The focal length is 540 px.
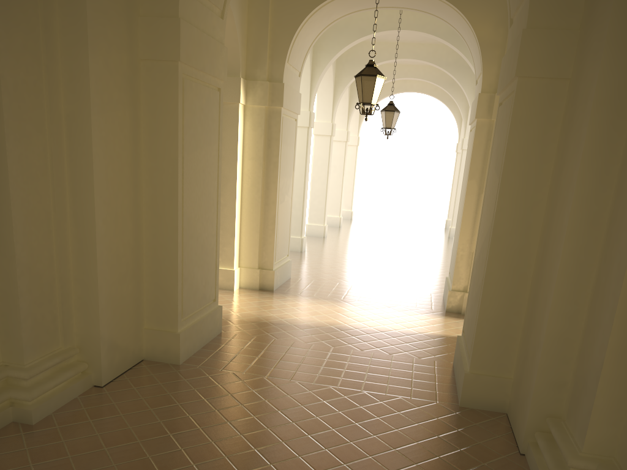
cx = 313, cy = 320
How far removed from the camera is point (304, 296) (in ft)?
35.7

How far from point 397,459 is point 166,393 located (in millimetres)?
2686

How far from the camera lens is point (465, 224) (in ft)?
33.1

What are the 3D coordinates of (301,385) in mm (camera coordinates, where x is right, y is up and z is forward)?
(-146, -790, 6541)

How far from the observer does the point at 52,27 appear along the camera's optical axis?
16.4 feet

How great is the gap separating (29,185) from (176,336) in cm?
248

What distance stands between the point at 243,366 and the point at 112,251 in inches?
85.3

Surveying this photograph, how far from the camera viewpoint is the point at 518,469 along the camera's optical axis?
5.03 metres

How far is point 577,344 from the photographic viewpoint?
4.91 metres

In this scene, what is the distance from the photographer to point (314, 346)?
26.1 feet

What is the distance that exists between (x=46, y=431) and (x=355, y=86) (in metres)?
20.3

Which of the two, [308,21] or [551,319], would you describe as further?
[308,21]

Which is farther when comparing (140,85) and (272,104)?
(272,104)

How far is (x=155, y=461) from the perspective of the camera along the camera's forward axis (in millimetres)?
4705

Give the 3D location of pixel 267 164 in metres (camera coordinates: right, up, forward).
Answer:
(-0.91, 3.05, 10.51)

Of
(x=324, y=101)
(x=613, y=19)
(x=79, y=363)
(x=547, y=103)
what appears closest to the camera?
(x=613, y=19)

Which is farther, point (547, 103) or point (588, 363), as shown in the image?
point (547, 103)

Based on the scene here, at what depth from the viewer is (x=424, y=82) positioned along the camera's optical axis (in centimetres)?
2477

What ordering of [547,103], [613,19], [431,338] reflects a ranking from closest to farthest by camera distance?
[613,19] → [547,103] → [431,338]

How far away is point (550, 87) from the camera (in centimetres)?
529

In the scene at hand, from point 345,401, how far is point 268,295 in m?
4.94

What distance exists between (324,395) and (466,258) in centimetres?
524

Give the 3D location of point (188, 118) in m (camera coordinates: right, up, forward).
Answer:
(-1.48, 2.40, 6.35)
